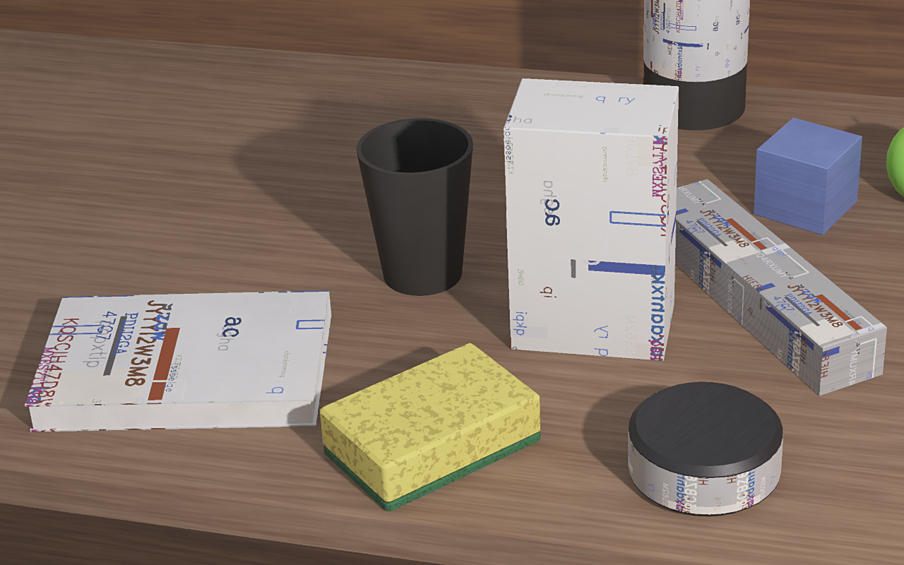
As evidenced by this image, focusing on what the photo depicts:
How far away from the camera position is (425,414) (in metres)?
1.095

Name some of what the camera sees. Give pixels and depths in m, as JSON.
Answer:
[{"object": "sponge", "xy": [430, 426], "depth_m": 1.086}, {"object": "box", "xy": [775, 292], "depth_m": 1.178}]

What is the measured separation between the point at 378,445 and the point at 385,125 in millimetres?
261

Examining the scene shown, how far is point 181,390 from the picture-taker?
1.148 meters

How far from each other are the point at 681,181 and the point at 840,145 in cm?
12.3

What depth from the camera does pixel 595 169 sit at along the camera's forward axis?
1.120m

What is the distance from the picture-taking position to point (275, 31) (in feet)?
5.699

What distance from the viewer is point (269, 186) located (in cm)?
138.5

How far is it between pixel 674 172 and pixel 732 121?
28.6 cm

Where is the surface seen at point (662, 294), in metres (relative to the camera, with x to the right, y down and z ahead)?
(0.125, 0.007, 1.157)

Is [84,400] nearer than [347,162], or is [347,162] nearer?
[84,400]

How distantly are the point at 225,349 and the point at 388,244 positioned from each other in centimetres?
13.0

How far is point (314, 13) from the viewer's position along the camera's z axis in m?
1.717

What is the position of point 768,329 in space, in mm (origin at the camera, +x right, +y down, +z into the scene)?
(192, 29, 1182)

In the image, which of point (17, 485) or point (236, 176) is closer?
point (17, 485)

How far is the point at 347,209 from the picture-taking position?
1.354 metres

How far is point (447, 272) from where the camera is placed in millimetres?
1252

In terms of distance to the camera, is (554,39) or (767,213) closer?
(767,213)
